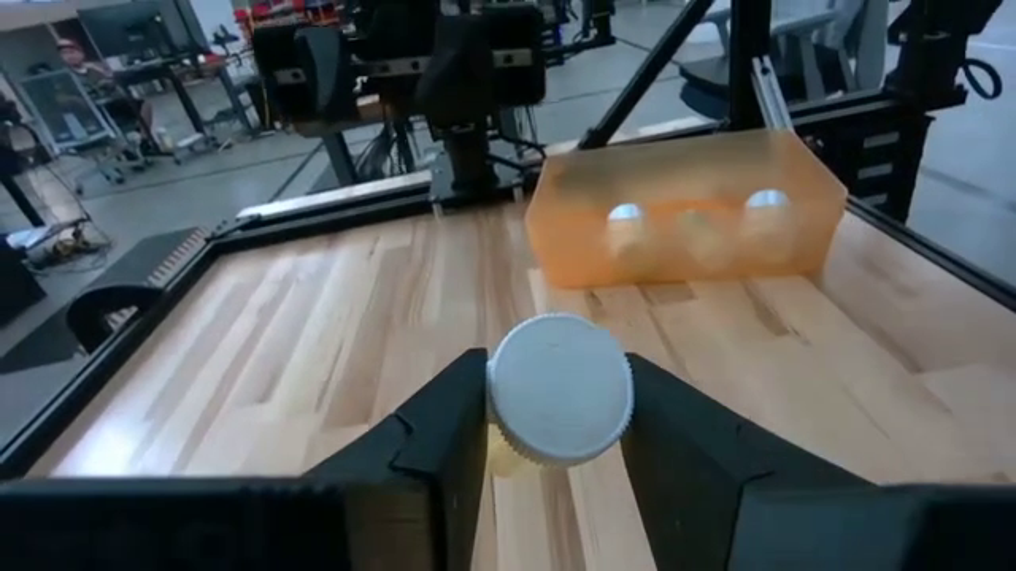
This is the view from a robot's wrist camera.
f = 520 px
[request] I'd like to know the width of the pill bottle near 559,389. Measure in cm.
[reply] 2.6cm
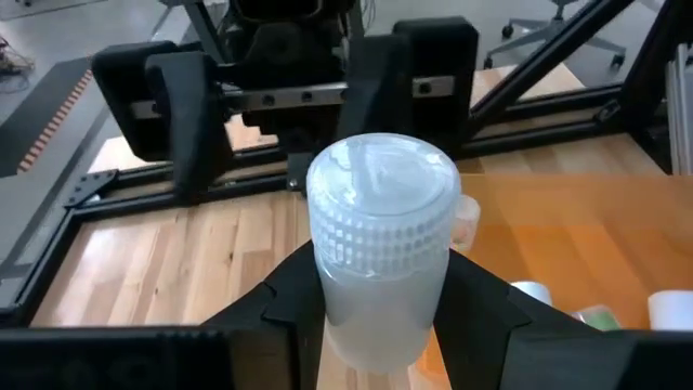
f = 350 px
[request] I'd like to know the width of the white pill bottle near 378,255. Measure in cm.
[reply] 3.0cm
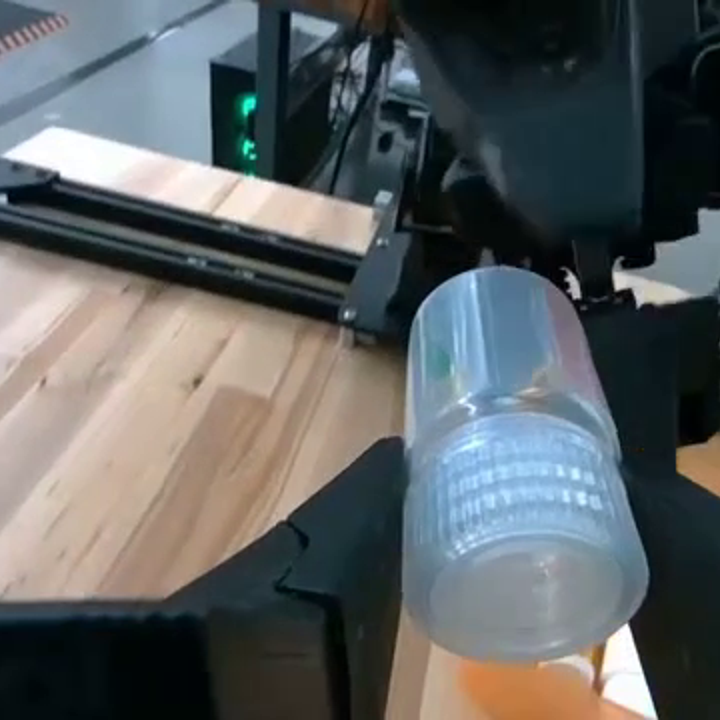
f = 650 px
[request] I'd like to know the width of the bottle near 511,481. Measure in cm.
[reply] 3.0cm
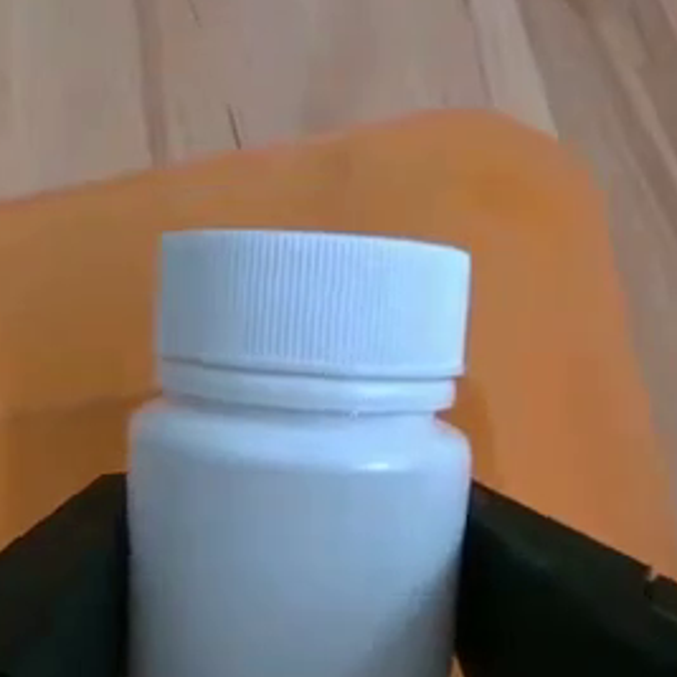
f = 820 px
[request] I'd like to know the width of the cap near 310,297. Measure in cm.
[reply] 1.4cm
